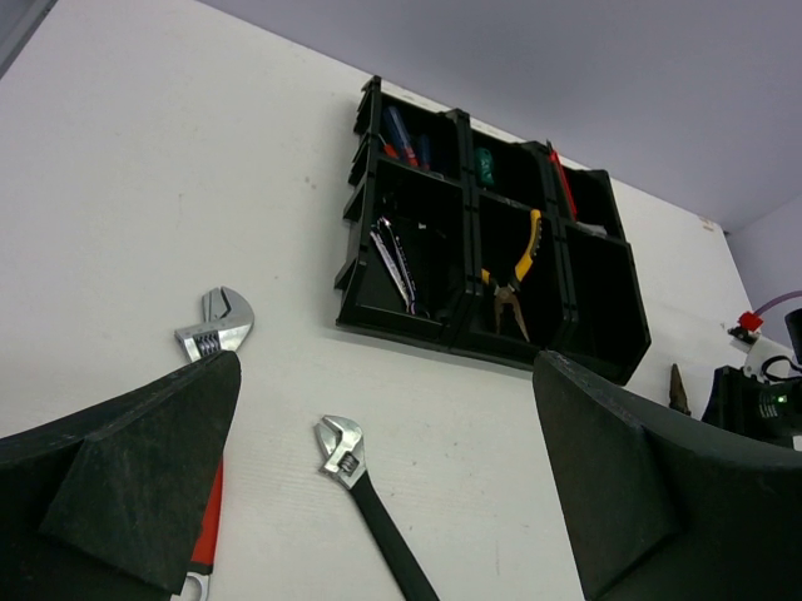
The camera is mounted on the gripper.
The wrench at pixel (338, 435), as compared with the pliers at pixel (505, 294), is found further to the left in the image.
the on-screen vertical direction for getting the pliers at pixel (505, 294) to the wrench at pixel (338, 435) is down
